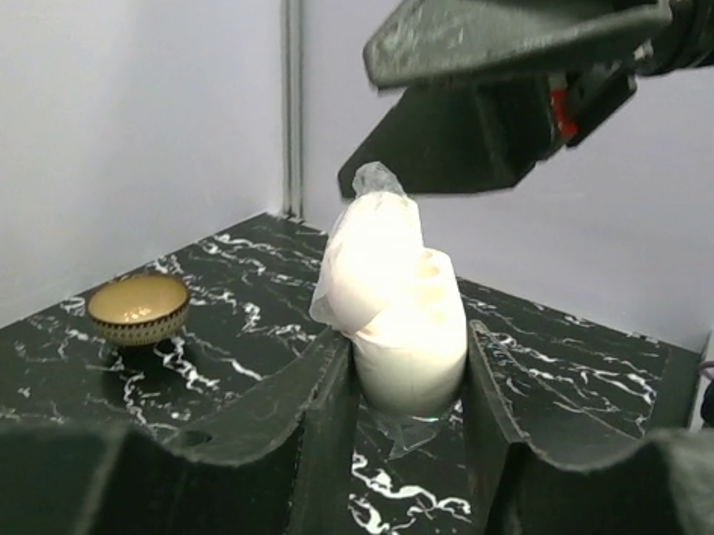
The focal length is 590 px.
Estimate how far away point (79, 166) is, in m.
0.728
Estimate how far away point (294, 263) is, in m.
0.899
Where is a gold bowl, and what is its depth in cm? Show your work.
Pixel: (139, 309)
Opposite edges: (86, 309), (186, 309)
Apparent size = 186 - 86 = 100 px
Actual size ≈ 10.7 cm
Depth = focal length · actual size / apparent size = 590 · 10.7 / 100 = 63.1 cm
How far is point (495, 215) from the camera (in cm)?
91.8
